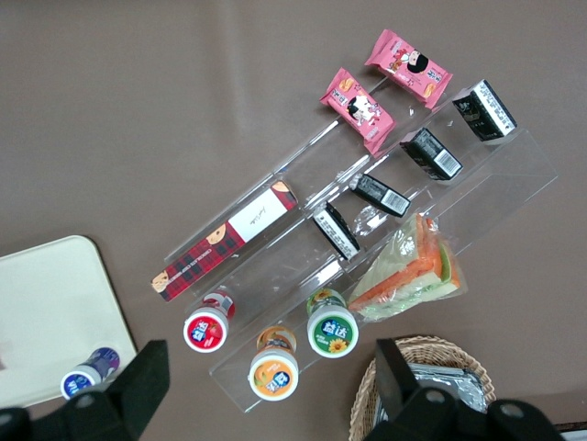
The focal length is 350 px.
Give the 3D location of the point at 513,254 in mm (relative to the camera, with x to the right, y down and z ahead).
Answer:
(374, 59, 608)

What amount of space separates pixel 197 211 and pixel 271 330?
0.249m

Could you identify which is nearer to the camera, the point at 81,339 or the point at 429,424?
the point at 429,424

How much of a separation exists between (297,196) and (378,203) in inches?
6.85

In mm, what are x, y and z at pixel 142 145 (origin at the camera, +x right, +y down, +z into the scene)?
(-257, -125, 583)

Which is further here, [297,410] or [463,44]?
[297,410]

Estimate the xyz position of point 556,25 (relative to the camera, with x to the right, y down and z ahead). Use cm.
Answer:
(41.3, -31.3, 56.0)

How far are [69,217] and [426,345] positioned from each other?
0.638 m

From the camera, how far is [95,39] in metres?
0.562

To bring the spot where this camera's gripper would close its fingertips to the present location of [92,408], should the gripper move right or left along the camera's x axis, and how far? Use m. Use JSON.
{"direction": "left", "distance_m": 0.045}

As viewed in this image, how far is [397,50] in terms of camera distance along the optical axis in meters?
0.502

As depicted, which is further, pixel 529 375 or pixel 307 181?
pixel 529 375

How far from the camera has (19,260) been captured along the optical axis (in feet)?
1.972

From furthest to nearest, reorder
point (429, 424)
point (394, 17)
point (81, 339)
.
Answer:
point (81, 339)
point (394, 17)
point (429, 424)

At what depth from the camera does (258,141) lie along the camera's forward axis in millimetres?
583

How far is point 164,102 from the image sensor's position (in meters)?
0.574

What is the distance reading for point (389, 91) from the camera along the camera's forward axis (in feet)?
1.881

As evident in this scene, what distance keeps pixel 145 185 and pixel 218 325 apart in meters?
0.288

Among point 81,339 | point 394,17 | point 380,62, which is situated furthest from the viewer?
point 81,339

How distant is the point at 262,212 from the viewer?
1.597 feet

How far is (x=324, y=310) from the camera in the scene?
39.1cm

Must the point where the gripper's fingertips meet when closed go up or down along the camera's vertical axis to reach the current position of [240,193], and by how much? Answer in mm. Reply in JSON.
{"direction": "up", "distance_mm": 100}

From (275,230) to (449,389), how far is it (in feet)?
1.242

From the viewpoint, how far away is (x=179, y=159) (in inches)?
23.07

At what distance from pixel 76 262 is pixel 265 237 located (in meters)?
0.329

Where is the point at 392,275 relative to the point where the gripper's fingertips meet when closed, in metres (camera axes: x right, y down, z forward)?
(0.114, 0.006, 0.233)

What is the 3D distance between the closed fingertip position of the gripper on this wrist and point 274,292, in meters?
0.464
